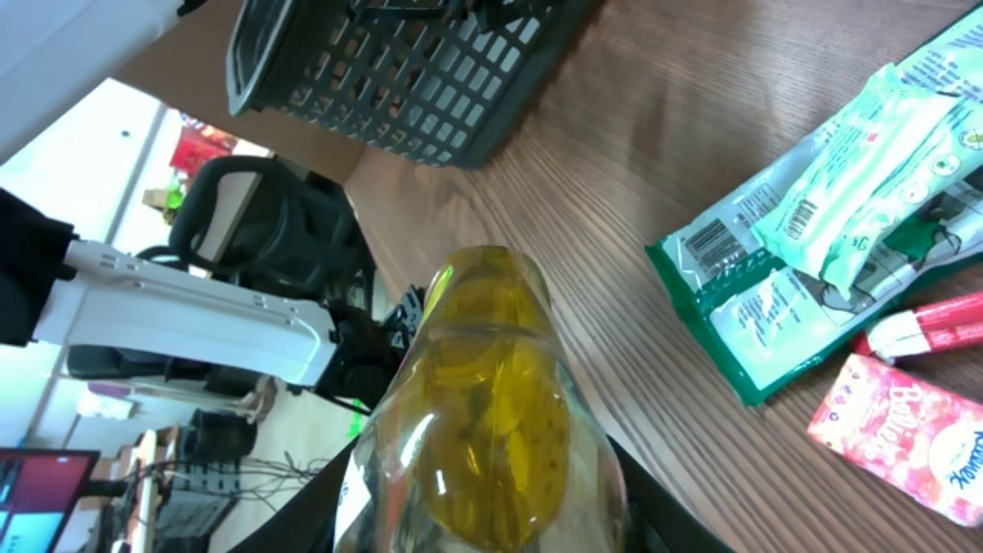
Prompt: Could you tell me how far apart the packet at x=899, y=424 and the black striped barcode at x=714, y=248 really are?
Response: ~15.1 cm

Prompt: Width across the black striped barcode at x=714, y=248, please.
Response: ~3.1 cm

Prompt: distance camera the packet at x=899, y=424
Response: ~25.0 cm

